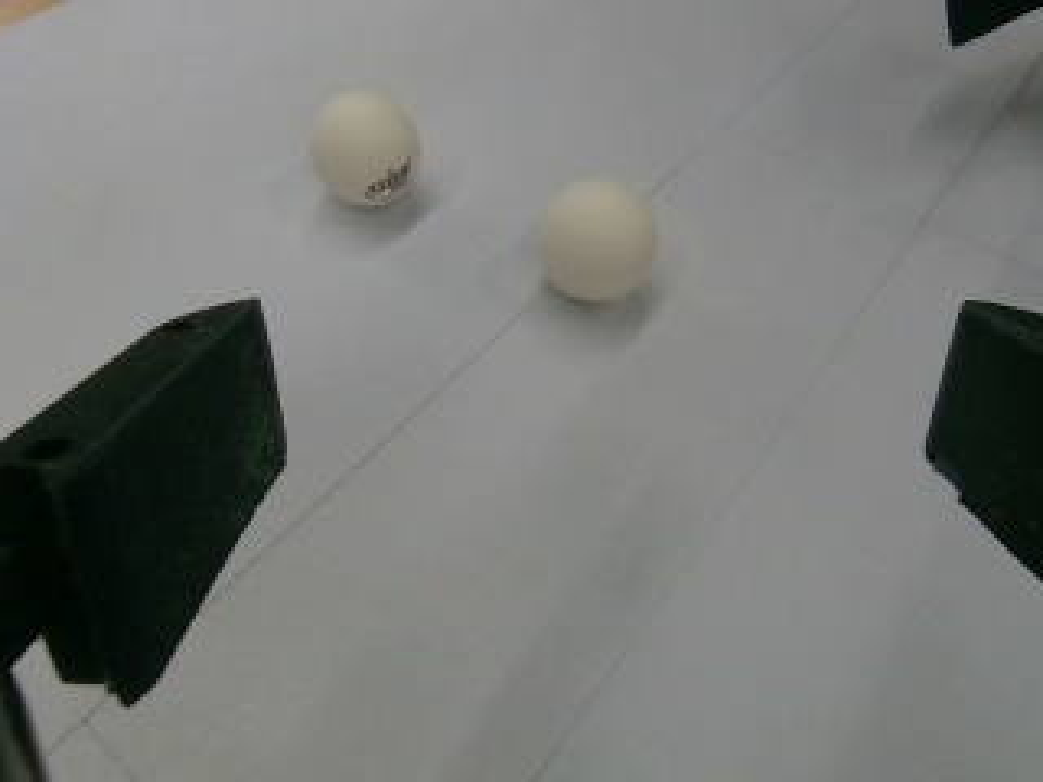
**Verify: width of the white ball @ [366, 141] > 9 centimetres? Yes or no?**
No

